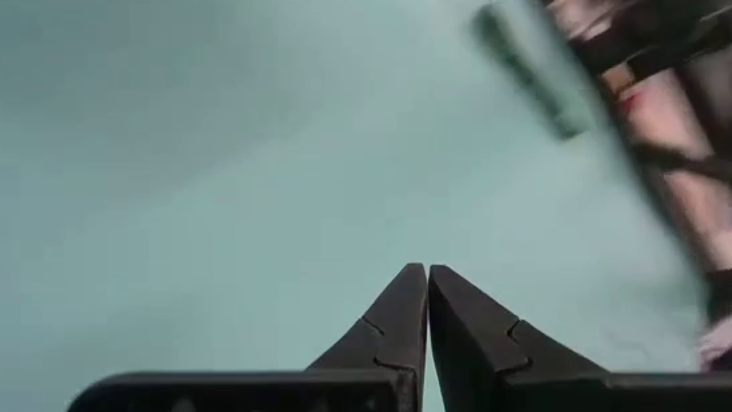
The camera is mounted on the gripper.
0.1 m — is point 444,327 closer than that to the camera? yes
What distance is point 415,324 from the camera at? 0.072 m
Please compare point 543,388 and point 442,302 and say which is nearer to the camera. point 543,388
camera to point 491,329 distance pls 0.070 m
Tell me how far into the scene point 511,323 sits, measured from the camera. 0.072 m
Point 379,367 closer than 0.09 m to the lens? yes
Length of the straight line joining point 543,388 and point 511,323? 0.027 m
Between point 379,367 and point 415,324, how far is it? 0.015 m
